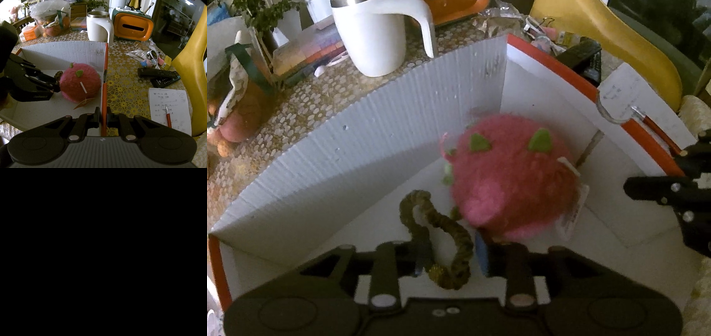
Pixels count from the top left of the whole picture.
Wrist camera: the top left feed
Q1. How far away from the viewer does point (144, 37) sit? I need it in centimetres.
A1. 38.8

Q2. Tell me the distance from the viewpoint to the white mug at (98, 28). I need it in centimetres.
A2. 32.4

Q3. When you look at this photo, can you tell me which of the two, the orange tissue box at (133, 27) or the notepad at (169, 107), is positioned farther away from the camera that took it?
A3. orange tissue box

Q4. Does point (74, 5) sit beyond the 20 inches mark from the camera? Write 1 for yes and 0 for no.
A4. 1

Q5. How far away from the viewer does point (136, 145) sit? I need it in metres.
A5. 0.045

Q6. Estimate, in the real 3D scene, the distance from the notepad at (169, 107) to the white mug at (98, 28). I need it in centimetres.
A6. 37.5

